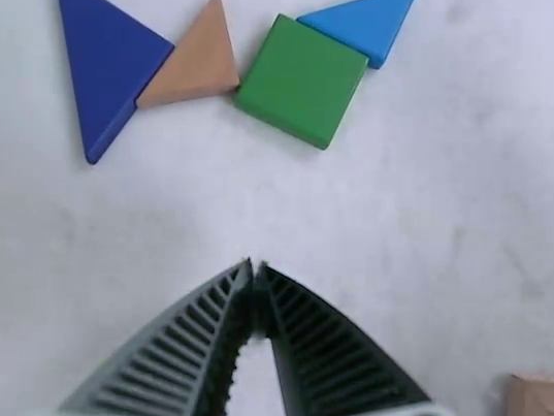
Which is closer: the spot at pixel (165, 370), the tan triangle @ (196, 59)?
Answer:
spot at pixel (165, 370)
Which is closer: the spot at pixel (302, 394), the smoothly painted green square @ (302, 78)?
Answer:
spot at pixel (302, 394)
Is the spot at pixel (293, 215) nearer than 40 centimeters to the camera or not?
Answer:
Yes.
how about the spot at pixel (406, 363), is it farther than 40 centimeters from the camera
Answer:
No.
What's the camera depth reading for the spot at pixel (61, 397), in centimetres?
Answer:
15.2
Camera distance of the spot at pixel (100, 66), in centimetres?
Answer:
16.1
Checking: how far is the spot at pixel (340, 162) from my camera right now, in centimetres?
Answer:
16.7
